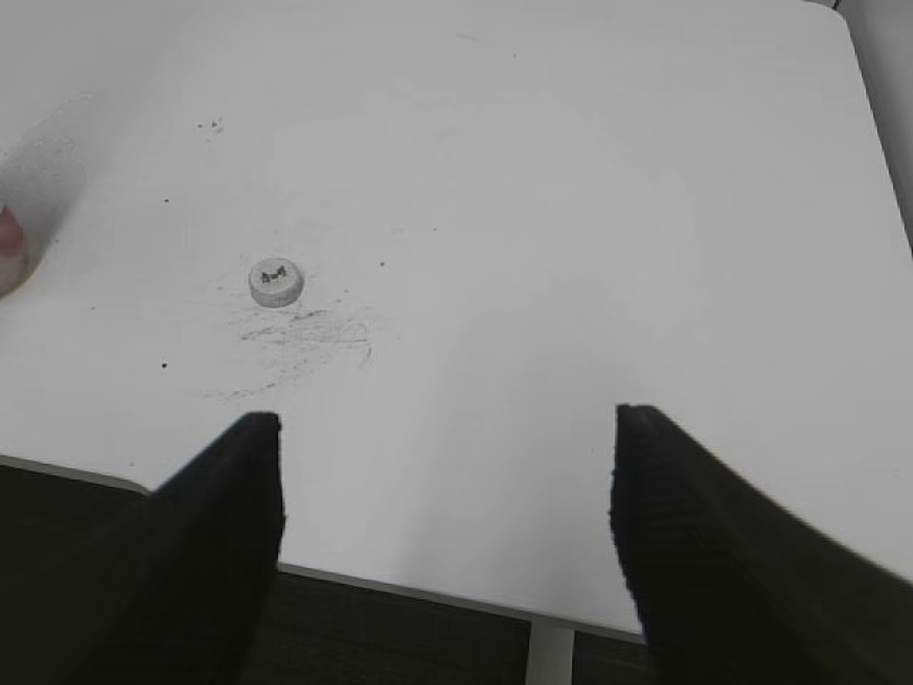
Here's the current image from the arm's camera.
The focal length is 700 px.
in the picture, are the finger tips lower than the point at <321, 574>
No.
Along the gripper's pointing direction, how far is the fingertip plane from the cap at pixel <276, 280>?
Roughly 292 millimetres ahead of the tips.
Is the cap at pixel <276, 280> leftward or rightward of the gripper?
That's left.
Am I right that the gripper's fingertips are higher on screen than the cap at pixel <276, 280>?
No.
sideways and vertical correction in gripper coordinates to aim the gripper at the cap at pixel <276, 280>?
Move 100 millimetres left and 80 millimetres down.
